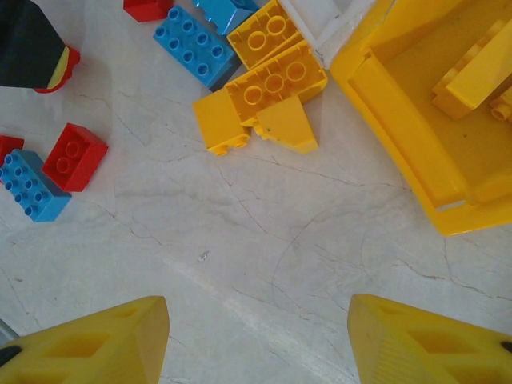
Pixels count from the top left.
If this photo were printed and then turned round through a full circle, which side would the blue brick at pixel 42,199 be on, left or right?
Left

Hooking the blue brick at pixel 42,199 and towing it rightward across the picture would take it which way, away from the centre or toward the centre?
Toward the centre

